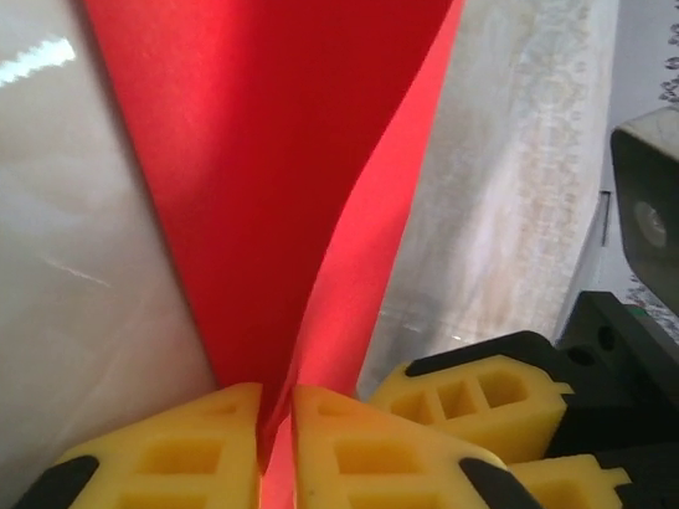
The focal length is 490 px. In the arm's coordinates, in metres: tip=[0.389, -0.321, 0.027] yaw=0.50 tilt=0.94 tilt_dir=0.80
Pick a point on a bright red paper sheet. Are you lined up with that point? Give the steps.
Bright red paper sheet: at (277, 56)
Going straight down, the gripper lands at: (243, 391)
Offset right in the image: about 0.000 m
Offset up in the image: about 0.064 m
Image right, in the arm's axes = (cos(yaw), sin(yaw)) = (cos(0.50), sin(0.50)) = (0.878, 0.479)
Image up, in the arm's axes = (-sin(yaw), cos(yaw)) = (-0.479, 0.878)
Move = offset right * image right + offset up * image up = 0.000 * (0.878, 0.479) + 0.064 * (-0.479, 0.878) = (-0.031, 0.056) m
New position = tip + move = (0.389, -0.321) + (-0.031, 0.056) = (0.358, -0.265) m
Length of the move = sqrt((-0.031)^2 + 0.056^2) = 0.064 m
Lined up (within 0.02 m)? 0.064 >= 0.02, so no
